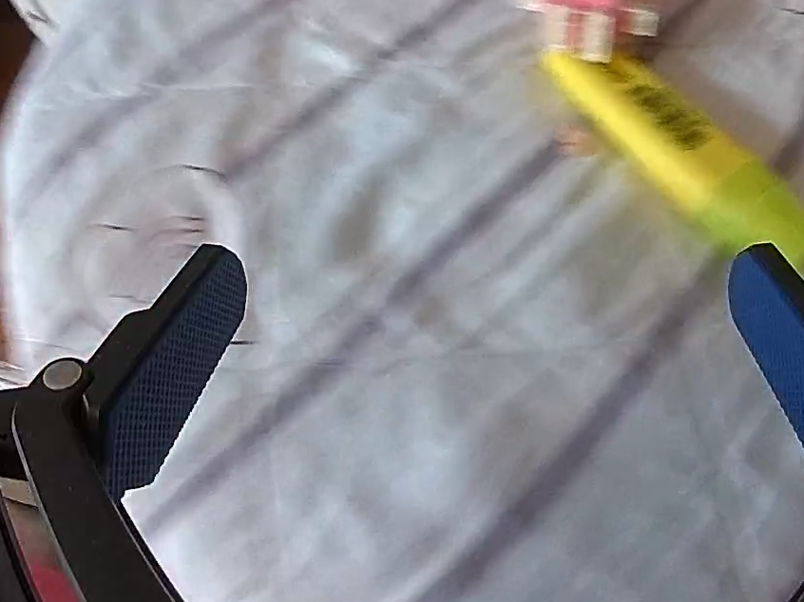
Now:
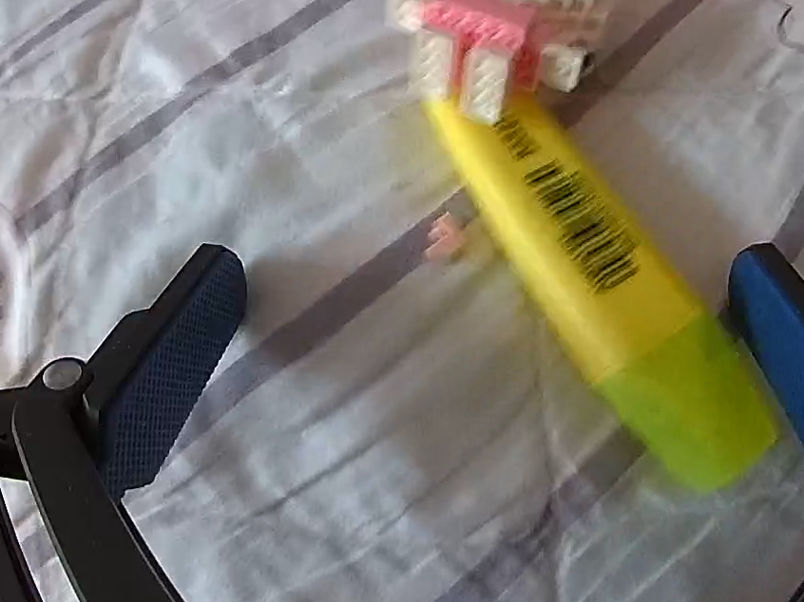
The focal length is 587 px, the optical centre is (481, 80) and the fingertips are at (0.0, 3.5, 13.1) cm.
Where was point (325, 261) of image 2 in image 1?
[493, 164]
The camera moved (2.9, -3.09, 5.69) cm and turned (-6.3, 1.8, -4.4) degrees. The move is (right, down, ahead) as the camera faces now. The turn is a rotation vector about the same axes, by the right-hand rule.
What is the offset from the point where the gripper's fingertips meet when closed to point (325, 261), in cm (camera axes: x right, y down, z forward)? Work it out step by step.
Same point in image 1: (493, 164)
Lens distortion: small
Without the rotation = (493, 164) rotated by (6.3, -1.8, 4.4) degrees = (471, 99)
Shift in y = 99 - 261 = -162 px
Pixels from centre = 99 - 80 = 19 px
Depth = (focal length · move down - pixels from centre · move ahead) / shift = (587 · (-3.09) - 19 · 5.69) / (-162) = (-1813.83 - 108.11) / (-162) = -1921.94 / (-162) = 11.9 cm
Right of the camera ≈ -3.4 cm
Down from the camera ≈ 3.9 cm
From the fingertips = (right, down, depth) - fingertips = (-3.4, 3.9, 11.9) - (0.0, 3.5, 13.1) = (-3.4, 0.4, -1.2) cm
Between the fingers? maybe
